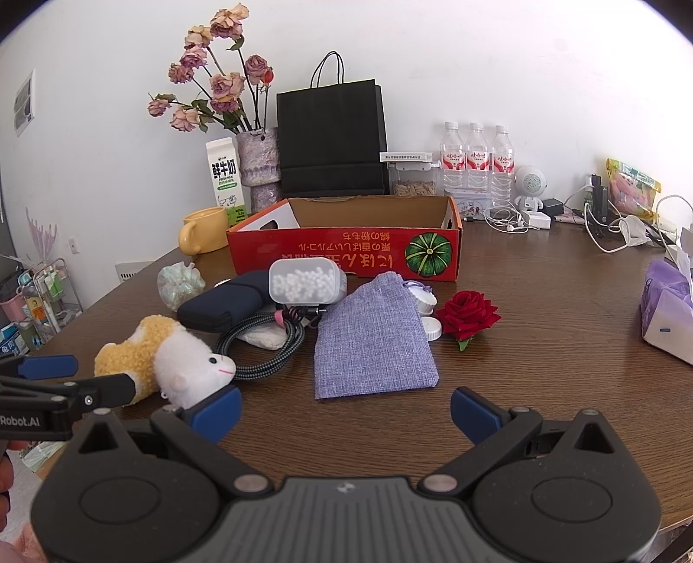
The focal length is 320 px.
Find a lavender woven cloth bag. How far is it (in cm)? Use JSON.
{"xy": [371, 347], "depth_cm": 26.9}
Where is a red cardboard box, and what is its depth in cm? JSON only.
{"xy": [371, 235], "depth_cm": 39.2}
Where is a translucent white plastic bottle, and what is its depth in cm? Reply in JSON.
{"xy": [477, 145], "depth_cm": 66.1}
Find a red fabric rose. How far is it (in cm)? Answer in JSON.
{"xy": [467, 313], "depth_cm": 28.3}
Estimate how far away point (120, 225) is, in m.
1.08
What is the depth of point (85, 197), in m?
1.06
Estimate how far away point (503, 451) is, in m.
0.06
